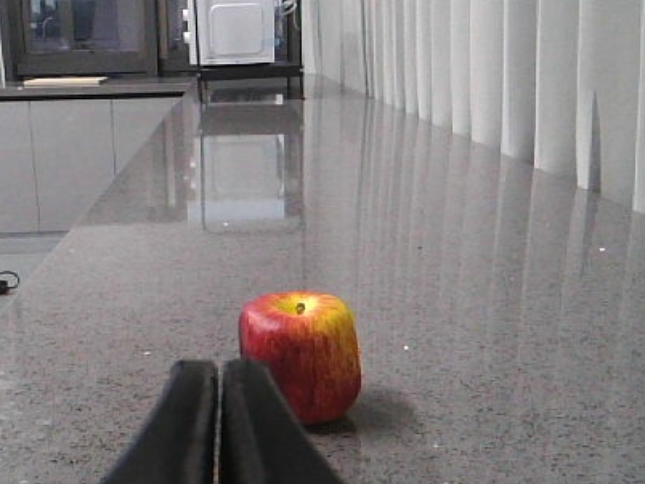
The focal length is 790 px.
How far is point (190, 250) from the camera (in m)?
0.82
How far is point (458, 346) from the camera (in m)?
0.54
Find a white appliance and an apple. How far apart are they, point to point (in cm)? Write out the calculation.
White appliance: pixel (231, 24), depth ≈ 287.2 cm
Apple: pixel (302, 353), depth ≈ 41.7 cm
Difference in the image plane ≈ 78.3 cm
Depth difference = 287.2 − 41.7 = 245.5 cm
Straight-line distance = √(difference in the image plane² + depth difference²) = √(78.3² + 245.5²) = 257.7 cm
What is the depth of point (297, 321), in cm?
42.2
